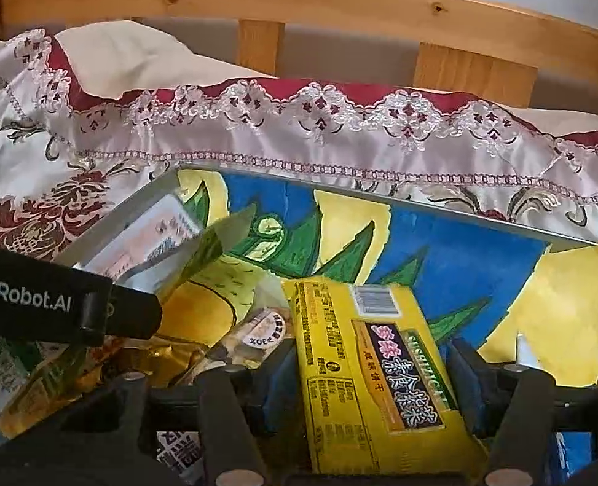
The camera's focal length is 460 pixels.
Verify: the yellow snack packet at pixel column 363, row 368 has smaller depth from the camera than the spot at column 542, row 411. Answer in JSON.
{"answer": false}
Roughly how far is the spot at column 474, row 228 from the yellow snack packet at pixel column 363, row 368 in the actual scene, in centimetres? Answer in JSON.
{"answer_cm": 16.4}
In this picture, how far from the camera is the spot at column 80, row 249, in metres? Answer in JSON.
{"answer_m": 0.285}
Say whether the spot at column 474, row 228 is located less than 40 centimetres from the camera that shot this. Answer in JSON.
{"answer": true}
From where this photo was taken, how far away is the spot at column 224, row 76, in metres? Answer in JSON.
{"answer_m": 0.417}
